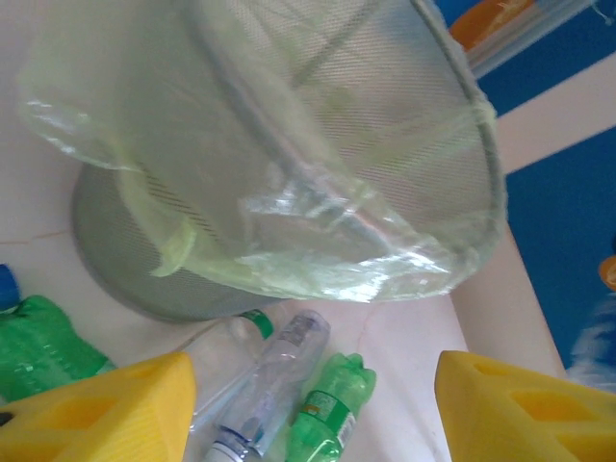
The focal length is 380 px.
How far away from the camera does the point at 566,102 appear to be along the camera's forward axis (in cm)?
65.3

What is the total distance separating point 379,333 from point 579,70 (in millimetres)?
562

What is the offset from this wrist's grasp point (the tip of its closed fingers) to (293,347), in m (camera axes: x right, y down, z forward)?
(-0.017, 0.085, 0.294)

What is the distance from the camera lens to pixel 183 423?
8.7cm

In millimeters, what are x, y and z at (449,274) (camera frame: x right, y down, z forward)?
(63, 20, 169)

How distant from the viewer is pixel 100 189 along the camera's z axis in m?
0.257

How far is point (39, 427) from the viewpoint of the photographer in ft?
0.199

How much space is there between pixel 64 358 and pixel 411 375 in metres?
0.467

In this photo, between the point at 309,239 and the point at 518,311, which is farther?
the point at 518,311

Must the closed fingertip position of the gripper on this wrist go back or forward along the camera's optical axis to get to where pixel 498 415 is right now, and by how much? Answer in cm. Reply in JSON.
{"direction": "back", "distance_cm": 3.0}

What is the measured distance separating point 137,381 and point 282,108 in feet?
0.267

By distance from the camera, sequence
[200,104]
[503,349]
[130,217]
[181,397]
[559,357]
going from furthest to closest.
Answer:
[503,349] > [559,357] > [130,217] > [200,104] > [181,397]

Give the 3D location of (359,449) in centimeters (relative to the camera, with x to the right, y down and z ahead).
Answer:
(6.2, 26.6, 45.5)

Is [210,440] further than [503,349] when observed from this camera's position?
No

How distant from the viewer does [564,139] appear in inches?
25.75

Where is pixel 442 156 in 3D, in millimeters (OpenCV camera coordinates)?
(110, -61, 312)

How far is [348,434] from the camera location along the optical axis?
0.379m

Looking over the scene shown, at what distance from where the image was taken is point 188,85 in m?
0.114

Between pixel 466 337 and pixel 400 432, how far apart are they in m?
0.299

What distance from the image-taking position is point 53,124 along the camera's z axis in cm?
15.2

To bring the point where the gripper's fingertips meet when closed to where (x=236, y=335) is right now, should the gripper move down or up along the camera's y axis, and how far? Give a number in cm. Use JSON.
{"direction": "down", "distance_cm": 6.2}

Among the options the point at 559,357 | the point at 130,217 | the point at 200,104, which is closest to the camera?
the point at 200,104

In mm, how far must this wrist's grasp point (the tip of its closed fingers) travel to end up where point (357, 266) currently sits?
53

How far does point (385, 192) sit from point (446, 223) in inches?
4.65

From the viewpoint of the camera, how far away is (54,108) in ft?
0.493

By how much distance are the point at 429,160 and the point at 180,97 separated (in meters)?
0.250
